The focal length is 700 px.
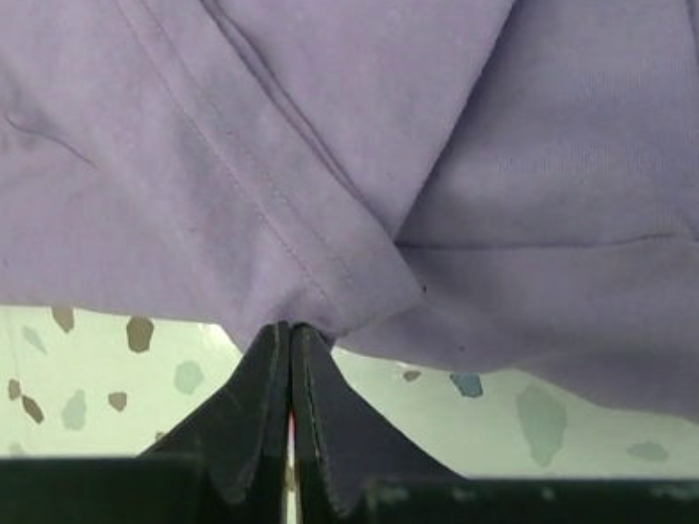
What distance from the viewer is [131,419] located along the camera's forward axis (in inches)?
10.03

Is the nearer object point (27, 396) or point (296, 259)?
point (296, 259)

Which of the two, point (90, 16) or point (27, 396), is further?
point (27, 396)

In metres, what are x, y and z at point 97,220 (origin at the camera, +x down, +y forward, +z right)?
(-0.015, 0.240, -0.089)

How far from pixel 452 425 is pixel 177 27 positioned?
13.5 cm

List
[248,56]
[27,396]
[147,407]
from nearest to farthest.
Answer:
[248,56], [147,407], [27,396]

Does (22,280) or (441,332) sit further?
(22,280)

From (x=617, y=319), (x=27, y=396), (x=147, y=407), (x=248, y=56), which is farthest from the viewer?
(x=27, y=396)

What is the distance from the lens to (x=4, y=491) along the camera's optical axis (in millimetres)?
32

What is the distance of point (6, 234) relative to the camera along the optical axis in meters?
0.262

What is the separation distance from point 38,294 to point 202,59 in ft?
0.401

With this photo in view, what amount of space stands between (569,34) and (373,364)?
4.00 inches

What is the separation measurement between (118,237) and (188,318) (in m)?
0.038

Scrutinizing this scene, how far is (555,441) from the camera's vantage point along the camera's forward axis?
0.609ft

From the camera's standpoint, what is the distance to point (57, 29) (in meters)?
0.208

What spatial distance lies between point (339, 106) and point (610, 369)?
91 mm

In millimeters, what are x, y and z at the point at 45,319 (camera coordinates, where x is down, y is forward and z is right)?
(23, 267, -119)

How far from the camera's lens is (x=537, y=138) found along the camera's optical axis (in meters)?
0.163

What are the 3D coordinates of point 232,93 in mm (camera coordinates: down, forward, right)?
(-46, 188, -32)

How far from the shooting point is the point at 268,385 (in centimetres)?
10.5

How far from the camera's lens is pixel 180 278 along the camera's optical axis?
22.6 cm

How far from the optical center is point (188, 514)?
3.4 centimetres

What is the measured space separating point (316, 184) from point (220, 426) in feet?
0.327
